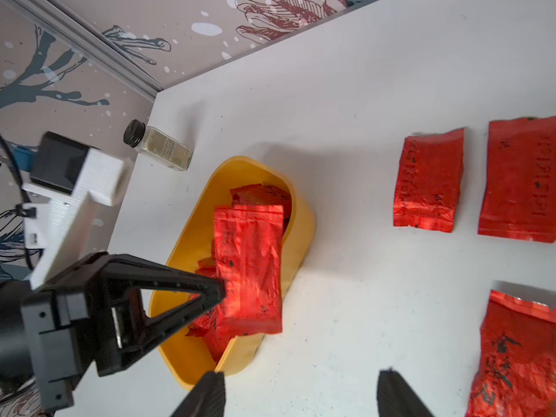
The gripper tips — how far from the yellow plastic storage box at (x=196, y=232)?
34.4cm.
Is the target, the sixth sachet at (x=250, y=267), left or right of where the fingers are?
Left.
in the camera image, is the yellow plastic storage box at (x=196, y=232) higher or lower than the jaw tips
Higher.
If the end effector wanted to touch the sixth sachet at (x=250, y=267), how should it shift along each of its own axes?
Left: 3.9cm, then down: 4.7cm, then forward: 12.8cm.
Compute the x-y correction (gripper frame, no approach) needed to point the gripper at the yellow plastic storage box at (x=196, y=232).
Left: 14.4cm, then down: 11.0cm.
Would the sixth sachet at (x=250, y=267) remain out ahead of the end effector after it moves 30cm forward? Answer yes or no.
No.
